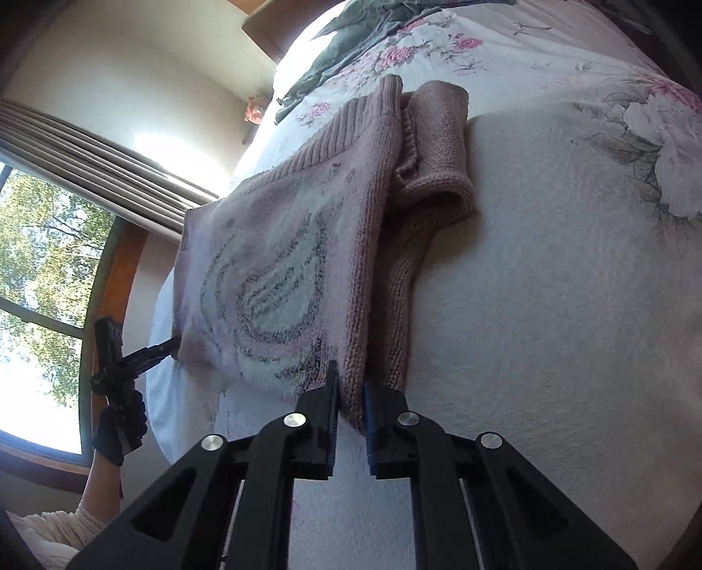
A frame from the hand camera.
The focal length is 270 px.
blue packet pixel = not in the image
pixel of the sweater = [281, 245]
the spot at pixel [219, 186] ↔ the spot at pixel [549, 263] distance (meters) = 1.660
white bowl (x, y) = no white bowl in this image
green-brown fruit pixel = not in frame
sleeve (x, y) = [432, 175]
